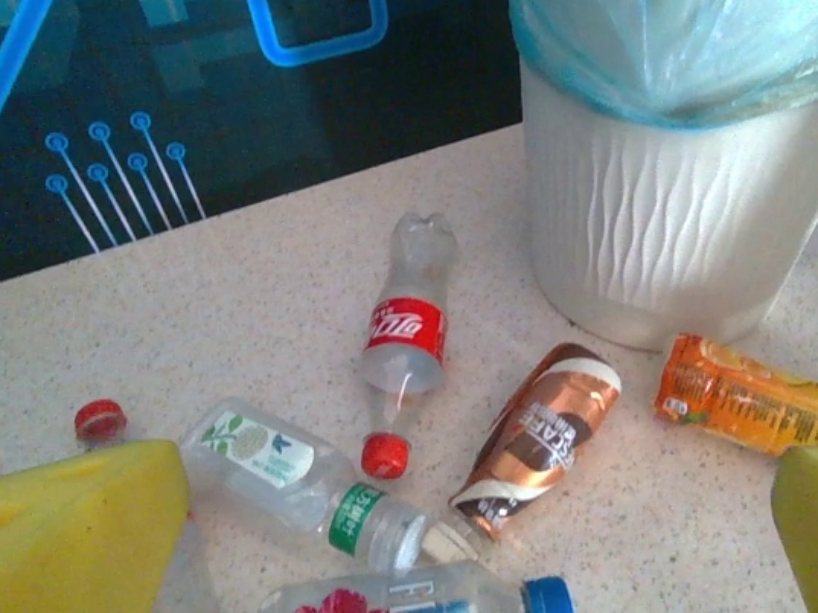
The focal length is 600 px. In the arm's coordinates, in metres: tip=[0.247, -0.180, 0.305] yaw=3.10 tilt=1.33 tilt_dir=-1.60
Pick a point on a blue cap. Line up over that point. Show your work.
Blue cap: pixel (550, 603)
Spot straight below the gripper: below the picture
Offset right in the picture ≈ 0.032 m
Offset up in the picture ≈ 0.068 m
Picture right, in the arm's axes = (cos(yaw), sin(yaw)) = (cos(3.10), sin(3.10)) = (-0.999, 0.042)
Picture up, in the arm's axes = (-sin(yaw), cos(yaw)) = (-0.042, -0.999)
Move = offset right × picture right + offset up × picture up = 0.032 × (-0.999, 0.042) + 0.068 × (-0.042, -0.999) = (-0.035, -0.067) m
Goal = tip + move = (0.247, -0.180) + (-0.035, -0.067) = (0.212, -0.247) m
Distance to move = √((-0.035)² + (-0.067)²) = 0.076 m
Lined up before the move (within 0.02 m)? 0.076 ≥ 0.02, so no
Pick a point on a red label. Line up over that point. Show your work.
Red label: pixel (404, 330)
Spot straight below the gripper: below the picture
Offset right in the picture ≈ -0.059 m
Offset up in the picture ≈ 0.243 m
Picture right, in the arm's axes = (cos(yaw), sin(yaw)) = (cos(3.10), sin(3.10)) = (-0.999, 0.042)
Picture up, in the arm's axes = (-sin(yaw), cos(yaw)) = (-0.042, -0.999)
Move = offset right × picture right + offset up × picture up = -0.059 × (-0.999, 0.042) + 0.243 × (-0.042, -0.999) = (0.049, -0.245) m
Goal = tip + move = (0.247, -0.180) + (0.049, -0.245) = (0.296, -0.425) m
Distance to move = √(0.049² + (-0.245)²) = 0.250 m
Lined up before the move (within 0.02 m)? 0.250 ≥ 0.02, so no
